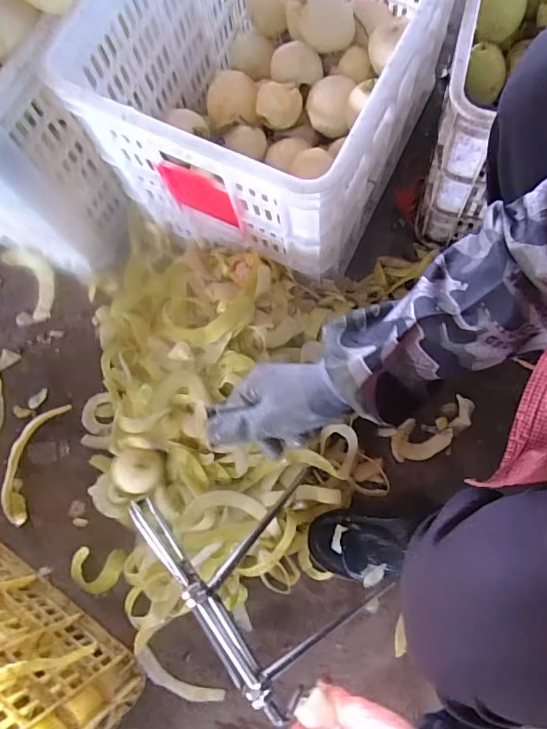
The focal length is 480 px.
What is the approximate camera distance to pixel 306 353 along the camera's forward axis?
696 millimetres

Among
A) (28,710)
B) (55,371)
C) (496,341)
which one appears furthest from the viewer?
(55,371)

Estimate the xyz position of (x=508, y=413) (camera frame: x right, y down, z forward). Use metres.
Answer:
(0.373, 0.080, 0.696)

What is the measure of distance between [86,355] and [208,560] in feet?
1.23

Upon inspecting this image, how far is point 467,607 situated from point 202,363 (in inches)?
18.94

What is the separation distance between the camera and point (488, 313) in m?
0.35

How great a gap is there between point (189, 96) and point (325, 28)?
22.4cm

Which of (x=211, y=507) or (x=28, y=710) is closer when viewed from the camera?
(x=28, y=710)

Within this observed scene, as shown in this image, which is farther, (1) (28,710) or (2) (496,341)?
(1) (28,710)

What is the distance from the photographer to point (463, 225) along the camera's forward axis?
732 mm

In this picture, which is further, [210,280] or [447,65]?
[447,65]

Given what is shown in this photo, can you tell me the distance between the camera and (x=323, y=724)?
348 millimetres

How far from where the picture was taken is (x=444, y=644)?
0.24m

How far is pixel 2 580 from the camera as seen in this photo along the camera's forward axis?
68.0 cm

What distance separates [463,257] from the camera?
38.4 cm

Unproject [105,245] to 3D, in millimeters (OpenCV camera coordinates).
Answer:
(-241, -174, 820)

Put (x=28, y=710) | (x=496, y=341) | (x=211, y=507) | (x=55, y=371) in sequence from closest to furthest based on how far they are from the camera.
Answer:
(x=496, y=341), (x=28, y=710), (x=211, y=507), (x=55, y=371)

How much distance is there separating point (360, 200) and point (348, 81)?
169 millimetres

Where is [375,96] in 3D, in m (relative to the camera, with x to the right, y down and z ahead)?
(0.122, -0.290, 0.551)

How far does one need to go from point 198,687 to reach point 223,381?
428mm

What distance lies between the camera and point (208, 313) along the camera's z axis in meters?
0.70

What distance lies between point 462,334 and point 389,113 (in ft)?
1.38

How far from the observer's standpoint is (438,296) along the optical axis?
0.37m
